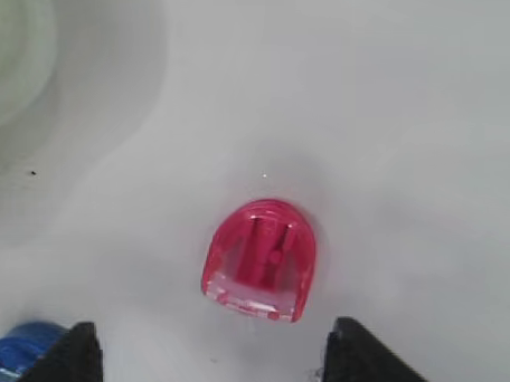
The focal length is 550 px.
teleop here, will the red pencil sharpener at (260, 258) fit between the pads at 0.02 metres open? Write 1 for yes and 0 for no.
0
